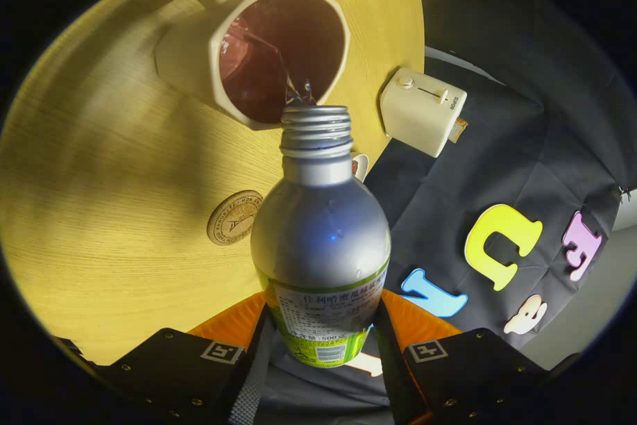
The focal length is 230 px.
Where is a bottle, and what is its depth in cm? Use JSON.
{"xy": [320, 230], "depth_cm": 7.7}
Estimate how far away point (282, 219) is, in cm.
8.0
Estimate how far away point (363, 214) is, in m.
0.083
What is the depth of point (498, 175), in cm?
63.2
